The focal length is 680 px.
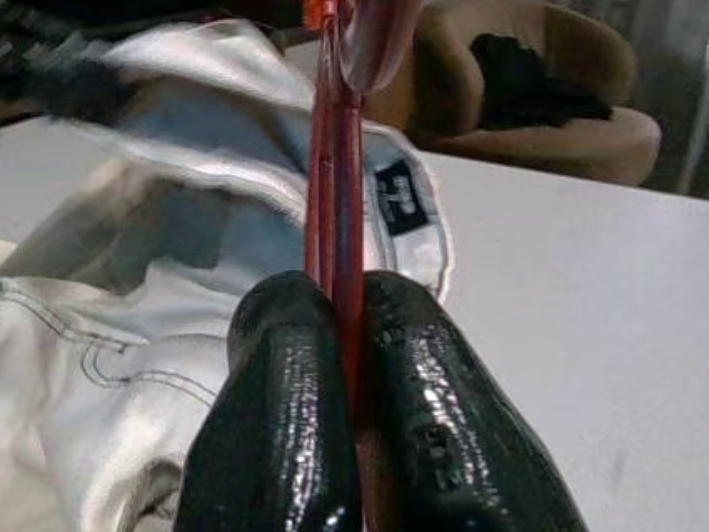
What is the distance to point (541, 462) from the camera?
66 millimetres

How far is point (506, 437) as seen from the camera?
0.07m

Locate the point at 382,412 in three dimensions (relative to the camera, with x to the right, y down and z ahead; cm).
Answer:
(0.3, 1.5, 7.1)

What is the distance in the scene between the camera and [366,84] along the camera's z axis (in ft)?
0.26

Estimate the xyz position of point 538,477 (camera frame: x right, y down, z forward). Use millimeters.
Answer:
(16, 19, 64)

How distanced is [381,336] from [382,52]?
32mm

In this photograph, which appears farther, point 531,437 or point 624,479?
point 624,479

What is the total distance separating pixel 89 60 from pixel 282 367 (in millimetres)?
256

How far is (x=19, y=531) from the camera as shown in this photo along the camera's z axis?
0.802 ft

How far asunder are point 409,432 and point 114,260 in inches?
13.43

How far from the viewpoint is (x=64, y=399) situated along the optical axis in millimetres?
283

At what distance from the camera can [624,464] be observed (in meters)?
0.36

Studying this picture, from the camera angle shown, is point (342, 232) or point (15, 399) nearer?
point (342, 232)

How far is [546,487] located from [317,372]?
2.3 cm

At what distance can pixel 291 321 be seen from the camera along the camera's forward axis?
0.07 meters

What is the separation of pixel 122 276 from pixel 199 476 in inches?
12.84

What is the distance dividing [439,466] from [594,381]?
0.39 meters

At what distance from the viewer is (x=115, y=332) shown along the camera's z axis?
293 millimetres

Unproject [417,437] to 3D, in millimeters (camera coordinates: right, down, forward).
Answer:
(6, 16, 65)

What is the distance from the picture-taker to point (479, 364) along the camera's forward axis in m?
0.07
